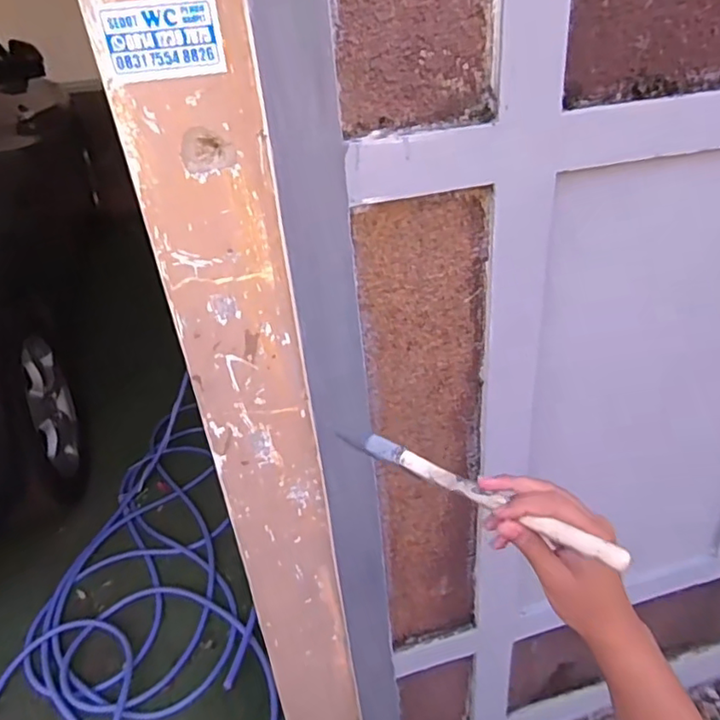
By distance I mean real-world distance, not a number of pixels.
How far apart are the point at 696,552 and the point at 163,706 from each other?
1.224m

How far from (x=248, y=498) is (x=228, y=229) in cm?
36.5

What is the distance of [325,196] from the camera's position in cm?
57.8

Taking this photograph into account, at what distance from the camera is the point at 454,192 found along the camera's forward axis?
0.626 metres

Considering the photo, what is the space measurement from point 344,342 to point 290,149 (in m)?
0.221

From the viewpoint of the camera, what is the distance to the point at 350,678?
1024 millimetres

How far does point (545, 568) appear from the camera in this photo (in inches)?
15.40

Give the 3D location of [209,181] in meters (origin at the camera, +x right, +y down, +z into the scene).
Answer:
(-0.145, -0.172, 0.560)

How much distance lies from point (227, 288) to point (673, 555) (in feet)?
3.359

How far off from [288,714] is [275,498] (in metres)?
0.534

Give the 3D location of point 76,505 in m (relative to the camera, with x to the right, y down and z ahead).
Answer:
(-0.891, 0.458, 1.831)

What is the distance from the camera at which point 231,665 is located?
1.398 metres

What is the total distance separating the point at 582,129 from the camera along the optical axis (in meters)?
0.618

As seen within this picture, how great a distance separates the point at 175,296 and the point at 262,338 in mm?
104

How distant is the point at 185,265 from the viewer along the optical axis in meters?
0.597

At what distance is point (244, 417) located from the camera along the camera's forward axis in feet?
2.314

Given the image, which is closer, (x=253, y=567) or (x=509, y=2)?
(x=509, y=2)

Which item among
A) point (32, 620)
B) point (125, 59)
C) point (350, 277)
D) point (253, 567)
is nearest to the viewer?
point (125, 59)

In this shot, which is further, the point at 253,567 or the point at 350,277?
the point at 253,567

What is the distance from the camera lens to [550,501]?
0.382m

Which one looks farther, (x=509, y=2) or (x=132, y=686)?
(x=132, y=686)

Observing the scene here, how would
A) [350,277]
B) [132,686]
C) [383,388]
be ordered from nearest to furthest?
[350,277]
[383,388]
[132,686]

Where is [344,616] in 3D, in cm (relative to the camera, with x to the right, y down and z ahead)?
(-2.5, 41.6, 94.4)
